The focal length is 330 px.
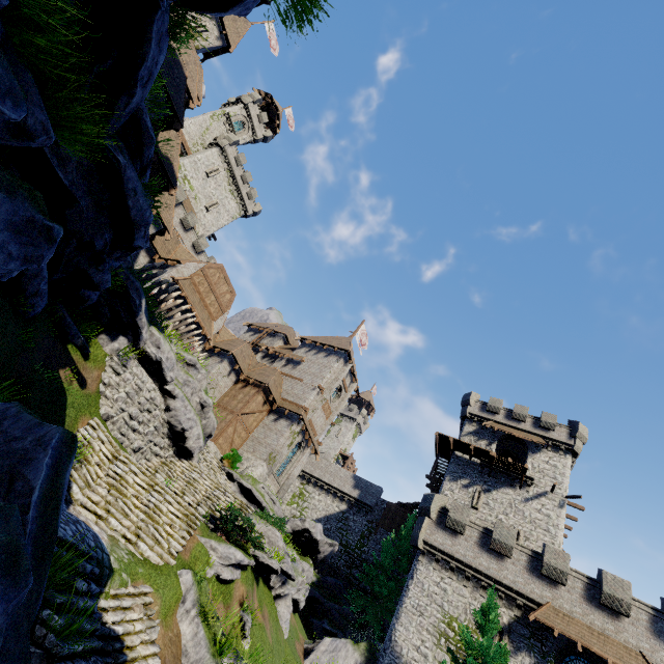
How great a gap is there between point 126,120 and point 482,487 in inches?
1413

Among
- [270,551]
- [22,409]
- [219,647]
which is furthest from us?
[270,551]

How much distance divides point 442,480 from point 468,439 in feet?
16.7

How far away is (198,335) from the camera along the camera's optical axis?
1059 inches

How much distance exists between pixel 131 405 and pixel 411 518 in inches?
1118

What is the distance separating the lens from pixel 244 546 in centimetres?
1548

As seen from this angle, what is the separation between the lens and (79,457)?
1052cm

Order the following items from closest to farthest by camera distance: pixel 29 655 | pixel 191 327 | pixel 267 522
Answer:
pixel 29 655
pixel 267 522
pixel 191 327

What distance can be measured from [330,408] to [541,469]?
20.9m

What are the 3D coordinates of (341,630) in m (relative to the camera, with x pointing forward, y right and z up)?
(27.78, 0.82, -24.96)

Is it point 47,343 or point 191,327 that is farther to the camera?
point 191,327

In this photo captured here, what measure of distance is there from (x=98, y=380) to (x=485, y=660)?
22.0 meters

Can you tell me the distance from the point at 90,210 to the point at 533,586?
1141 inches

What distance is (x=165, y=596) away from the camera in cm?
923

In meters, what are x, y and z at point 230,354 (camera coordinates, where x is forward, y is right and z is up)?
(29.44, -8.97, -1.98)

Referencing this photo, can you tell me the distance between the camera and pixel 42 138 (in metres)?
4.72

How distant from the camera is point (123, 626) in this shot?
7.61 metres

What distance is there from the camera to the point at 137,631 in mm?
7945

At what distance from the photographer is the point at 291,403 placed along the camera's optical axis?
106 ft

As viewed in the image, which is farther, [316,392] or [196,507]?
[316,392]

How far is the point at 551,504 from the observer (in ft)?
95.0

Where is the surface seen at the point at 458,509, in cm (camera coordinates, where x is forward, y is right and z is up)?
(2434, 924, -1305)
